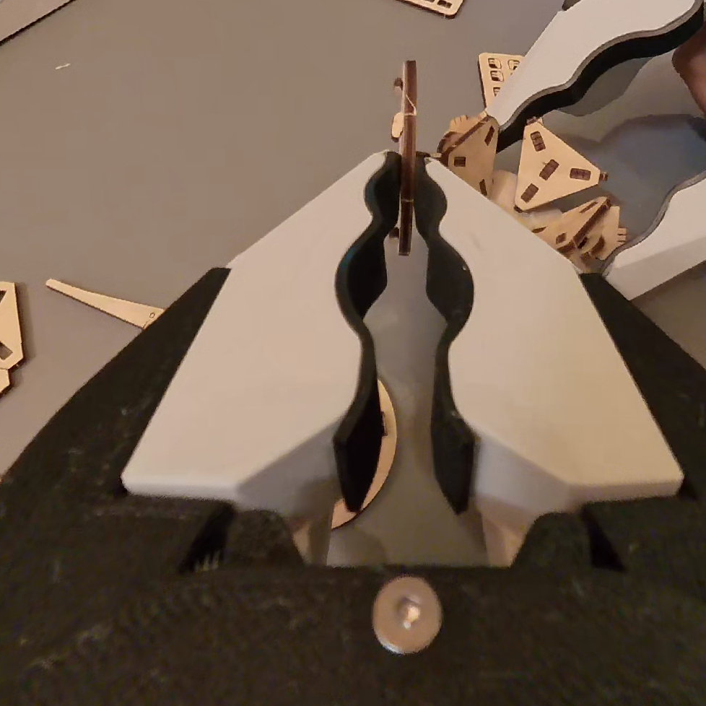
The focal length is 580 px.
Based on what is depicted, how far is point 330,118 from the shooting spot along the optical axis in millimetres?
229

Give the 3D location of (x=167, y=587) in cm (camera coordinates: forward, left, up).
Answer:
(6.2, 1.6, -2.0)

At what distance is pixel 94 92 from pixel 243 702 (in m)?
0.235

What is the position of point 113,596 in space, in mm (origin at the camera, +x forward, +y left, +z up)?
(65, 22, -21)

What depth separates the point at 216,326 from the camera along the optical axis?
0.291ft

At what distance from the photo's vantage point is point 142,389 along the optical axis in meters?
0.082

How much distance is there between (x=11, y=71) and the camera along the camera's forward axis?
0.226 m

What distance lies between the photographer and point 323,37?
248 mm

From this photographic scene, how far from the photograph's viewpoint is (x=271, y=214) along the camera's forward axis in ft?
0.683

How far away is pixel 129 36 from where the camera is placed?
23.9 centimetres

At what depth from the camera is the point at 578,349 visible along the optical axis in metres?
0.081

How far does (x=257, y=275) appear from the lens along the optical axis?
0.097 m

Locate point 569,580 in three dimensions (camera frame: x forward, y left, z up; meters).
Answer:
(0.057, -0.020, -0.019)
